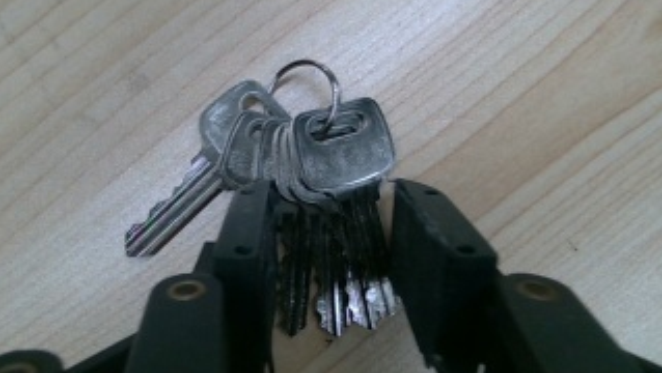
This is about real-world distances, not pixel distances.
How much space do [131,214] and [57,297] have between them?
28mm

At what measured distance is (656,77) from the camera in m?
0.122

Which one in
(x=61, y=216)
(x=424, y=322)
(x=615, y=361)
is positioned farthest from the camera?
(x=61, y=216)

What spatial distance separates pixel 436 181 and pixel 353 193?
29 mm

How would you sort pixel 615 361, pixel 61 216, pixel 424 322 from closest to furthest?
pixel 615 361 → pixel 424 322 → pixel 61 216

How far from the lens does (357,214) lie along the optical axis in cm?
9.5

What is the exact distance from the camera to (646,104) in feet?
0.397

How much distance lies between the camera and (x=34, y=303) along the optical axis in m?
0.105

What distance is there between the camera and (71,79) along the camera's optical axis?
110 millimetres

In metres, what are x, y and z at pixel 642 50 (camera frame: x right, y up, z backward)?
(0.079, 0.035, -0.122)

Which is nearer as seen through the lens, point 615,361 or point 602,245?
point 615,361

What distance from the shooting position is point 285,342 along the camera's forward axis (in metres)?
0.109

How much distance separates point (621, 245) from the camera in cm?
11.7

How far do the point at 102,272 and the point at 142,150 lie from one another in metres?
0.032

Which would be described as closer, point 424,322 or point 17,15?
point 424,322

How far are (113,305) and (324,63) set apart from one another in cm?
8.1

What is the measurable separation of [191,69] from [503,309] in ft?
0.292

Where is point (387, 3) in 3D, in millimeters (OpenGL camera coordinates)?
(14, 47, -118)

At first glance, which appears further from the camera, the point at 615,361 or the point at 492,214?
the point at 492,214

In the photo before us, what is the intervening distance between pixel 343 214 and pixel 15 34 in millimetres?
97

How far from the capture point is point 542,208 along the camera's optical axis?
117mm

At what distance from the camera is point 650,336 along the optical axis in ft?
0.380

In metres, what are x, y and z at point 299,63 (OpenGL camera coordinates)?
(-0.008, 0.031, -0.114)
